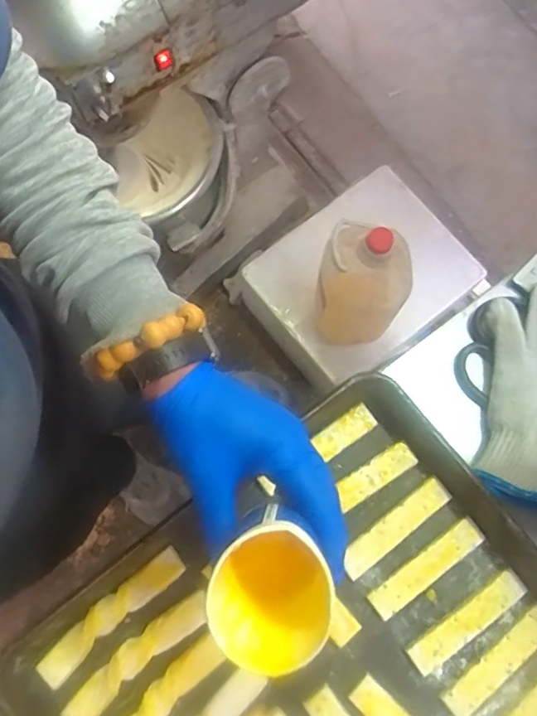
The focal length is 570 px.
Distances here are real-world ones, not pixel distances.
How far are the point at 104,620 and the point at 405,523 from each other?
0.263 metres

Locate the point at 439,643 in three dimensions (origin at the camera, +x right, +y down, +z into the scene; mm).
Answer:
(142, 236, 470)

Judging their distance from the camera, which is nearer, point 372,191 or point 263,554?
point 263,554

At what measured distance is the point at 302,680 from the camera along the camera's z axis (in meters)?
0.469

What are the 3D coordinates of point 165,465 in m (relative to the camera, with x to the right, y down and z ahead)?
(-0.221, 0.230, 1.218)

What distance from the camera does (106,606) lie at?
1.527 ft

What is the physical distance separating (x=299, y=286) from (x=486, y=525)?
710 millimetres

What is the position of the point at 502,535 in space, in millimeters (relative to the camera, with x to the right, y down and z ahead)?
(199, 151, 484)

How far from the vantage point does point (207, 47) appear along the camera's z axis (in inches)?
30.04

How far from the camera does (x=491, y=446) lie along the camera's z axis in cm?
49.9

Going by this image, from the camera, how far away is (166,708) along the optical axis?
1.481ft

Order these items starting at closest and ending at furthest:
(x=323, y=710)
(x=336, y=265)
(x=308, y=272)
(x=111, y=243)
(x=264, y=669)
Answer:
1. (x=264, y=669)
2. (x=111, y=243)
3. (x=323, y=710)
4. (x=336, y=265)
5. (x=308, y=272)

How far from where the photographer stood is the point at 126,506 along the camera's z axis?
1157mm

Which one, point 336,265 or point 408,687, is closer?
point 408,687

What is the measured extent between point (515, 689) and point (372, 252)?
22.71 inches

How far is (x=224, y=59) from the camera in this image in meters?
0.864

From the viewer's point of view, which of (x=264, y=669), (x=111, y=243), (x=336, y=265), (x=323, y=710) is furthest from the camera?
(x=336, y=265)

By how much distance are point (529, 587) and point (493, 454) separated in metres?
0.114

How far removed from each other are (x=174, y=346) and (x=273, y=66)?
0.735m

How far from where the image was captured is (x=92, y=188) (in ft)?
1.120

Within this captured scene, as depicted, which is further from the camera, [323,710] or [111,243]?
[323,710]

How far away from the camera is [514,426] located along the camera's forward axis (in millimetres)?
494

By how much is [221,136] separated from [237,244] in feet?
0.941
